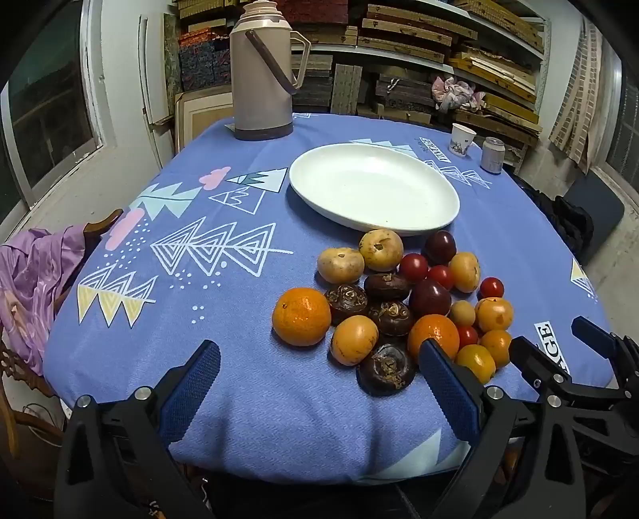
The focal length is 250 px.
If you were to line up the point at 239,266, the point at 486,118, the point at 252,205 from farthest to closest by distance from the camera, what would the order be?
the point at 486,118 > the point at 252,205 > the point at 239,266

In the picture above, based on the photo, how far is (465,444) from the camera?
0.134m

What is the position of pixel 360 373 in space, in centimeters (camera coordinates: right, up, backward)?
(3.0, -7.6, -17.2)

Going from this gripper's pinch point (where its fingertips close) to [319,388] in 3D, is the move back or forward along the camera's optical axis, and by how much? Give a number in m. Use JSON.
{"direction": "forward", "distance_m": 0.042}

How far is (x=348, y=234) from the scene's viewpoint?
297 mm

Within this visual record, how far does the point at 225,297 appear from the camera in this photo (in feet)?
0.747

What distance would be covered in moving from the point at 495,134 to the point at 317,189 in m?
1.594

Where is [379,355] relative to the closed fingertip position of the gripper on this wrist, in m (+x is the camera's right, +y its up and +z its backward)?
(0.045, -0.029, -0.045)

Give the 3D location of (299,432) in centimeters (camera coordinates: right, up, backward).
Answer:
(-1.5, -11.4, -14.8)

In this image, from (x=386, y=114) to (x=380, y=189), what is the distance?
127.2 cm

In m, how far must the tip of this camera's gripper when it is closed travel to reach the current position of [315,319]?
0.049

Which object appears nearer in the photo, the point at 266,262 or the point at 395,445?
the point at 395,445

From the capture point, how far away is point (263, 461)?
133mm

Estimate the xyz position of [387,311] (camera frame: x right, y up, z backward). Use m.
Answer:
(0.057, -0.034, -0.204)

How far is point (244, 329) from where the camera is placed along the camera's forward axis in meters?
0.206

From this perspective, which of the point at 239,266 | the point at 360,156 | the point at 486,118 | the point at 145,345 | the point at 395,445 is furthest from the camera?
the point at 486,118

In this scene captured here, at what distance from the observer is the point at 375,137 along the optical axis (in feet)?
1.845

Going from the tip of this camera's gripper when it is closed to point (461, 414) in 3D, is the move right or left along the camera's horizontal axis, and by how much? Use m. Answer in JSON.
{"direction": "right", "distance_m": 0.050}

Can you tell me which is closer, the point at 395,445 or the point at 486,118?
the point at 395,445

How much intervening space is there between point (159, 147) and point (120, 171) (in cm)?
36.9

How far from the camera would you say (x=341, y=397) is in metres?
0.168

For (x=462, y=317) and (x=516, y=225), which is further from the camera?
(x=516, y=225)

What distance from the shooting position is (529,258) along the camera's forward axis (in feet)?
0.949

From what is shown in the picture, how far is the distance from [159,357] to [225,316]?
7.6 centimetres

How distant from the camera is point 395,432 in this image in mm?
148

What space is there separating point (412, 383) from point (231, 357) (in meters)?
0.151

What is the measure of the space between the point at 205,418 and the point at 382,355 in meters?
0.145
